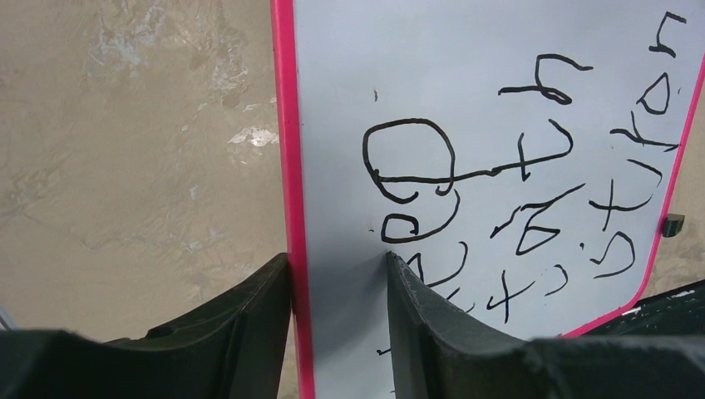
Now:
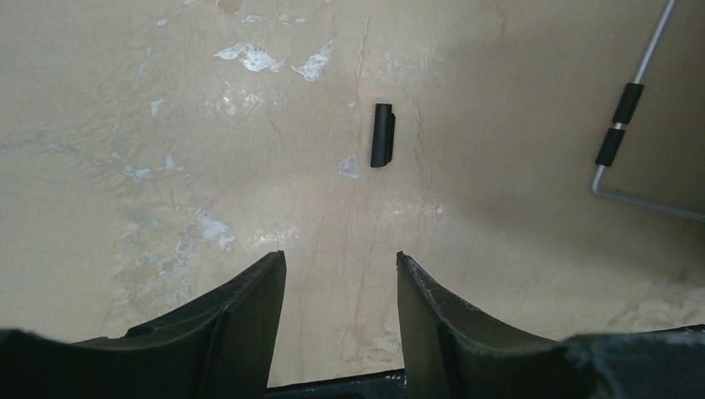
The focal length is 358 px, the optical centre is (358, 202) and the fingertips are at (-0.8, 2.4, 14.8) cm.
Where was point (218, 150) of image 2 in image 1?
[247, 214]
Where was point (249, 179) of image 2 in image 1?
[277, 231]
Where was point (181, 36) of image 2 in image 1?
[200, 134]
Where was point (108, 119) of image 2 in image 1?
[161, 209]
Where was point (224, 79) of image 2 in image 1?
[240, 158]
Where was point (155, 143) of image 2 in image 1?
[199, 219]
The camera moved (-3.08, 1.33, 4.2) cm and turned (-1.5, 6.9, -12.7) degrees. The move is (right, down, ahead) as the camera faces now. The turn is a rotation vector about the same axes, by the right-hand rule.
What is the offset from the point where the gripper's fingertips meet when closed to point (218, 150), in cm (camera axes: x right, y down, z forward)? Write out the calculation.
Same point in image 1: (247, 214)
Lens distortion: small
With the camera's turn undone = (247, 214) rotated by (1.5, -6.9, 12.7) degrees = (199, 174)
Shift in y = 174 - 150 = 24 px
Pixels from centre = 174 - 202 = -28 px
Depth = (focal length * move down - pixels from centre * move ahead) / shift = (358 * 1.33 - (-28) * 4.2) / 24 = (476.14 - (-117.6)) / 24 = 593.74 / 24 = 24.7 cm
Right of the camera = (x - centre x) * depth / focal length = (218 - 358) * 24.7 / 358 = -9.7 cm
Down from the camera = (y - centre y) * depth / focal length = (150 - 202) * 24.7 / 358 = -3.6 cm
From the fingertips = (right, down, depth) - fingertips = (-9.7, -3.6, 24.7) - (-0.8, 2.4, 14.8) = (-8.9, -6.0, 9.9) cm
Would the fingertips close on that exact spot? no
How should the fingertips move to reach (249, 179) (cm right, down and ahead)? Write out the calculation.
Same point in image 1: (277, 231)
Lens distortion: small
With the camera's turn undone = (277, 231) rotated by (1.5, -6.9, 12.7) degrees = (227, 199)
Shift in x = 227 - 249 = -22 px
Pixels from centre = 227 - 358 = -131 px
Depth = (focal length * move right - pixels from centre * move ahead) / shift = (358 * (-3.08) - (-131) * 4.2) / (-22) = (-1102.64 - (-550.2)) / (-22) = -552.44 / (-22) = 25.1 cm
Right of the camera = (x - centre x) * depth / focal length = (249 - 358) * 25.1 / 358 = -7.6 cm
Down from the camera = (y - centre y) * depth / focal length = (179 - 202) * 25.1 / 358 = -1.6 cm
From the fingertips = (right, down, depth) - fingertips = (-7.6, -1.6, 25.1) - (-0.8, 2.4, 14.8) = (-6.8, -4.0, 10.3) cm
Would the fingertips close on that exact spot? no
